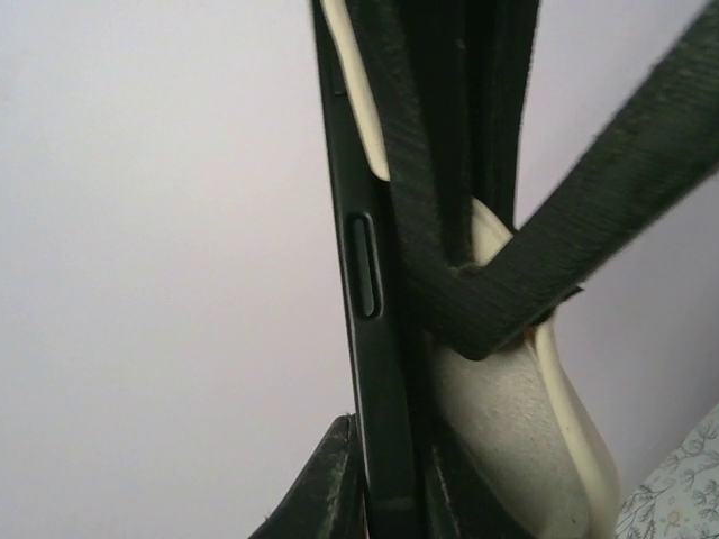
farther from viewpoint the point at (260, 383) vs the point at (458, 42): The point at (260, 383).
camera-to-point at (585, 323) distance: 38.8 cm.
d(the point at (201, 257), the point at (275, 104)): 13.9 cm.
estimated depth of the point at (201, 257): 41.2 cm.
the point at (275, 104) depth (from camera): 38.1 cm.
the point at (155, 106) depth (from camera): 38.9 cm.
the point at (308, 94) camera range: 37.9 cm.
